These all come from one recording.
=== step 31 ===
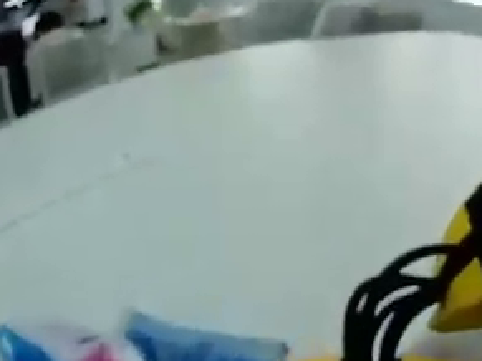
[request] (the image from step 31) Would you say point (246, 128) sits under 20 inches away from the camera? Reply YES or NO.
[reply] YES.
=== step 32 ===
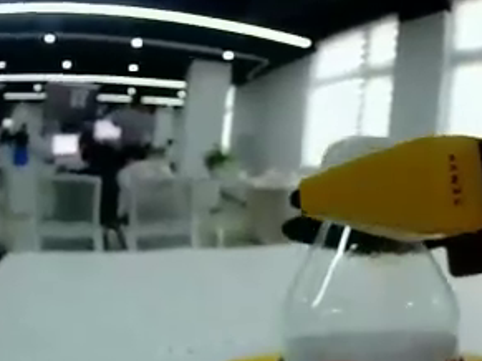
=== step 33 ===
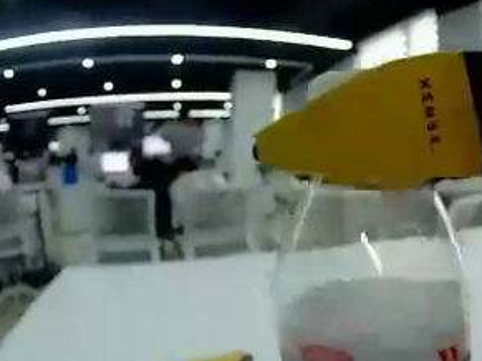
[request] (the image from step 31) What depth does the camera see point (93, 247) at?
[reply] 10.6 inches.
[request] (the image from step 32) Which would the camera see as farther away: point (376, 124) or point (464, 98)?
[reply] Point (376, 124).
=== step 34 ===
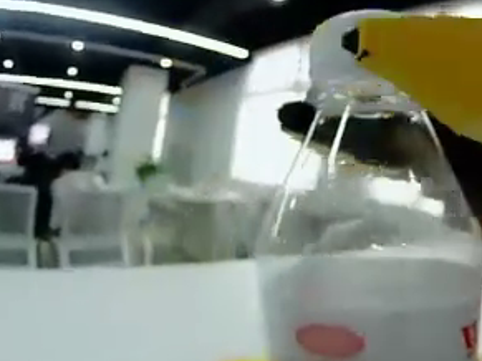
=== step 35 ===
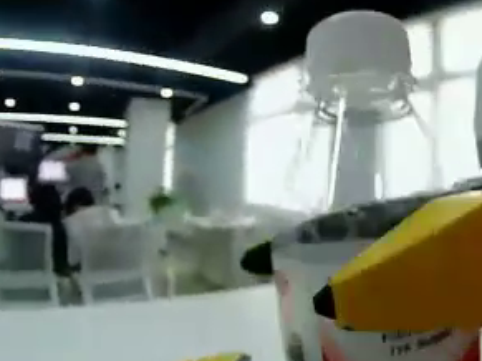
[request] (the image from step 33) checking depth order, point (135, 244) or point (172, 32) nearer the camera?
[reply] Point (135, 244).
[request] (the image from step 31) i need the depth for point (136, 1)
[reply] 122.0 inches.
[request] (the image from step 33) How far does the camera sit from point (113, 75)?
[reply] 230.9 inches.
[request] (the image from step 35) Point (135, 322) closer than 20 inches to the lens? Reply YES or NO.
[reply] NO.
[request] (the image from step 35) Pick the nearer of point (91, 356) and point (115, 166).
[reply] Point (91, 356).
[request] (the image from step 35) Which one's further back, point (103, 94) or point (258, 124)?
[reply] Point (103, 94).
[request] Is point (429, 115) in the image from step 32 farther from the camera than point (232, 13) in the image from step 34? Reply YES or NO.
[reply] NO.
